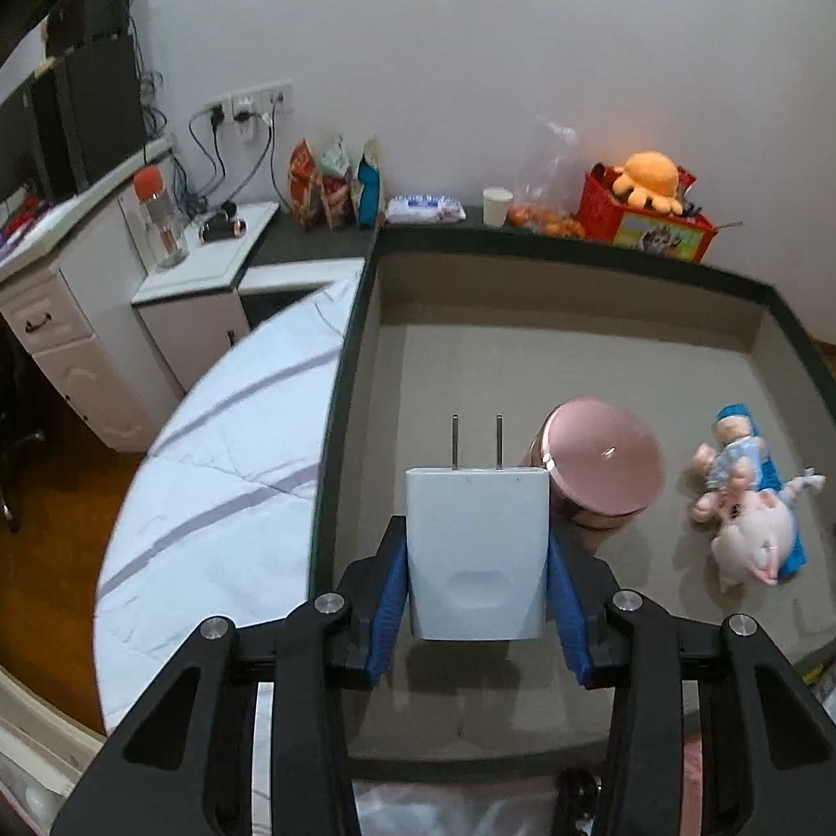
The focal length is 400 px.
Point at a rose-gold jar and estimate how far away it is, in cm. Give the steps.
Location: (599, 455)
Edge pixels: (547, 417), (642, 512)
Apparent size = sqrt((642 - 547)^2 + (512 - 417)^2) = 134 px
Real size ≈ 4.4 cm
Depth = focal length * real size / apparent size = 400 * 4.4 / 134 = 13.1 cm
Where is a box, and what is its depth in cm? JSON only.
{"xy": [610, 219], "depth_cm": 81.6}
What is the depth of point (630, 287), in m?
0.229
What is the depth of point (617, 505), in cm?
11.7
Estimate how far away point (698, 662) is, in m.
0.061
